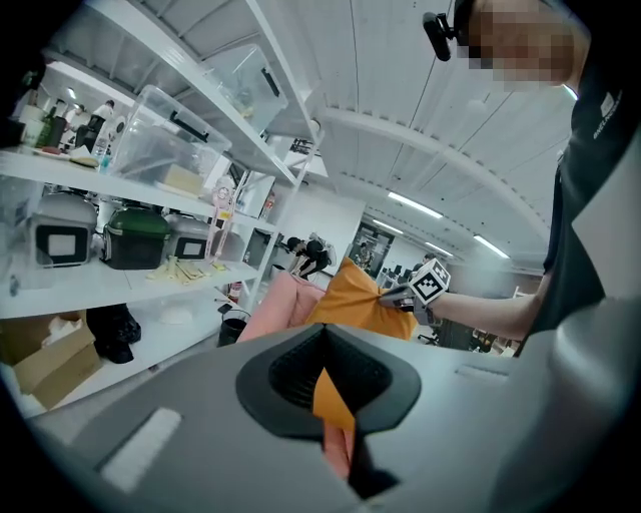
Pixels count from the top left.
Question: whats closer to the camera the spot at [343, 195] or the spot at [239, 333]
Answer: The spot at [239, 333]

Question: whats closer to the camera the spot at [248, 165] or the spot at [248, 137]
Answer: The spot at [248, 137]

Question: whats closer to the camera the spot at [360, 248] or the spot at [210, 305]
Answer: The spot at [210, 305]

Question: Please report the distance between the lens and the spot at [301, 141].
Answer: 388.6 centimetres

